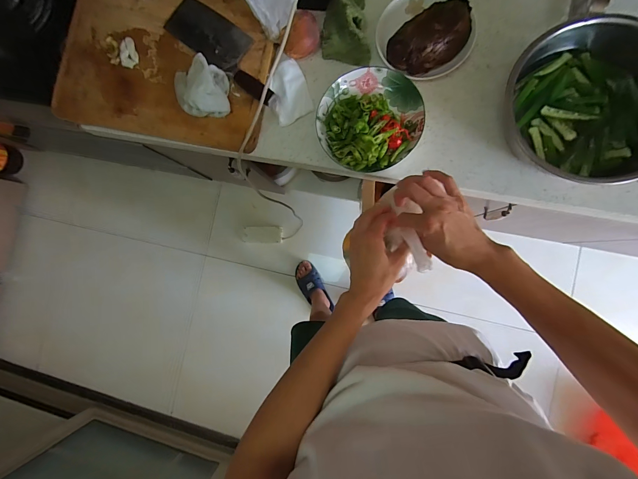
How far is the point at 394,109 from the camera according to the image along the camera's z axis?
1.930 ft

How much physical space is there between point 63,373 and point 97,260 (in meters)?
0.590

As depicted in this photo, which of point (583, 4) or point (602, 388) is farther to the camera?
point (583, 4)

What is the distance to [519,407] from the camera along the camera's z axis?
33.2 centimetres

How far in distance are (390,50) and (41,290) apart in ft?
6.274

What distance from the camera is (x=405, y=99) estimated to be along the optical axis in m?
0.573

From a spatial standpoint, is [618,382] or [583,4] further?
[583,4]

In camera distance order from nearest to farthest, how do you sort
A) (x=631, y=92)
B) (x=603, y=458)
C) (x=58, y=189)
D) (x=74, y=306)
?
(x=603, y=458) < (x=631, y=92) < (x=58, y=189) < (x=74, y=306)

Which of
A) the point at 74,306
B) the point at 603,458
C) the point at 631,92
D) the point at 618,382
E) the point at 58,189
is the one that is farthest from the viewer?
the point at 74,306

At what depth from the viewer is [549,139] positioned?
527 millimetres

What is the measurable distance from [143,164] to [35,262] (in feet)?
2.363

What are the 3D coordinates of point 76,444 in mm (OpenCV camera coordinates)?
(-933, 788, 1145)

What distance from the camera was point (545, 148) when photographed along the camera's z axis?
0.528m

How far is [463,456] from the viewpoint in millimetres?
238

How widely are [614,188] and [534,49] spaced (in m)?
0.286

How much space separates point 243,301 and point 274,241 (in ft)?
1.168

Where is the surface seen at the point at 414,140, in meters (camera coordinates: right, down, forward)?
(0.173, -0.180, 0.554)

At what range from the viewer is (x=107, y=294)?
63.86 inches

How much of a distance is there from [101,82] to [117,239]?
1195 mm

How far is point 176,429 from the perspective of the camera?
4.251ft

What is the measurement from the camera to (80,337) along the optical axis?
1.559m

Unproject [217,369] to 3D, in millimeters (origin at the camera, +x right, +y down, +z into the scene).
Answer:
(-479, 610, 1423)

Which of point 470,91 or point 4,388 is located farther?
point 4,388
